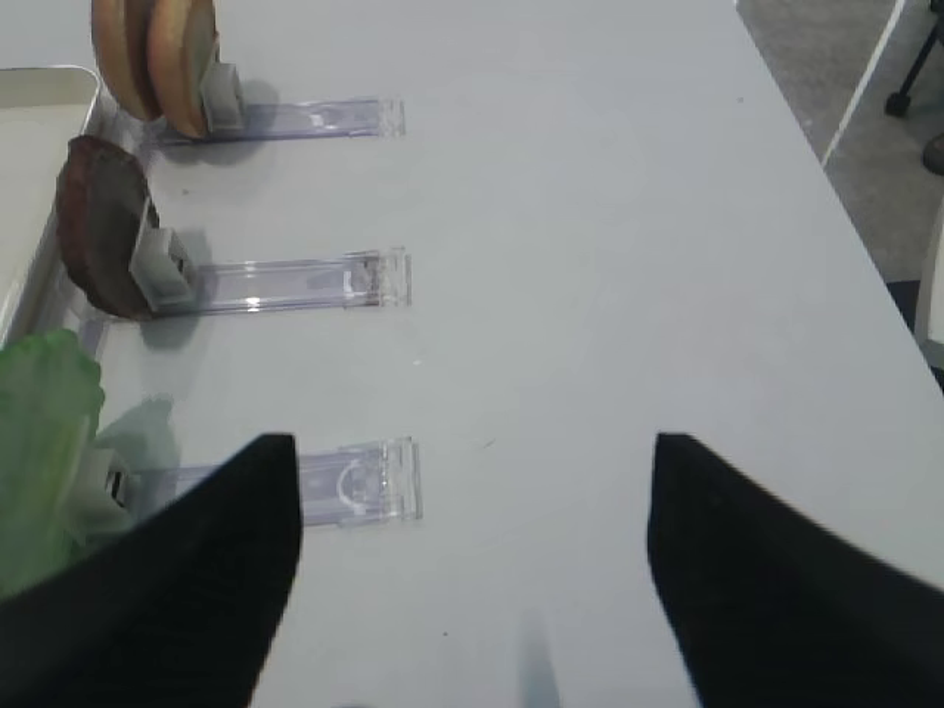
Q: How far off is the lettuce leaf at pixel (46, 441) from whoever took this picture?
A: 253 mm.
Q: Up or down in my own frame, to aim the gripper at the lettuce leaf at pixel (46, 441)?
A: Down.
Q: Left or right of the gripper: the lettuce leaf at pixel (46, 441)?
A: Left.
